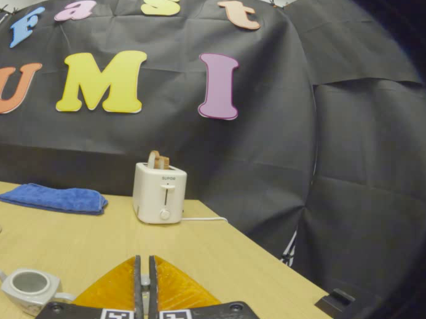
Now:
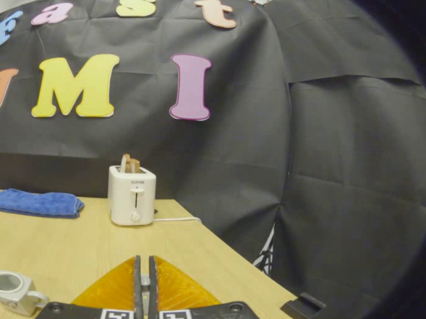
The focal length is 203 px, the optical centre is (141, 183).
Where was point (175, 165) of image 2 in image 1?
[202, 165]
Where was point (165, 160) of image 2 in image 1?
[192, 159]
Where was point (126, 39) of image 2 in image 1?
[153, 37]
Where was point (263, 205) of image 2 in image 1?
[288, 207]
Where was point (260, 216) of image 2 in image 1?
[284, 218]
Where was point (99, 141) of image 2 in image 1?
[126, 137]
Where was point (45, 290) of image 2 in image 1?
[72, 290]
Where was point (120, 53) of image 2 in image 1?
[147, 50]
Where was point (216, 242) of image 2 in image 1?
[245, 241]
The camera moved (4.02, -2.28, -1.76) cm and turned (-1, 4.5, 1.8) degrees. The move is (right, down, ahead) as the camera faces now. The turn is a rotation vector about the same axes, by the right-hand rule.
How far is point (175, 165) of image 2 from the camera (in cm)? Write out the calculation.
In image 1: (202, 165)
Lens distortion: small
With the camera's turn undone = (202, 165) rotated by (1, -4.5, -1.8) degrees = (184, 160)
Disparity in x = 184 - 175 = 9 px, too small to triangulate
Estimated depth ≈ 82.2 cm
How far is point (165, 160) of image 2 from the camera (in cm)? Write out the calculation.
In image 1: (192, 159)
Lens distortion: too large to triangulate
Estimated depth ≈ 81.3 cm
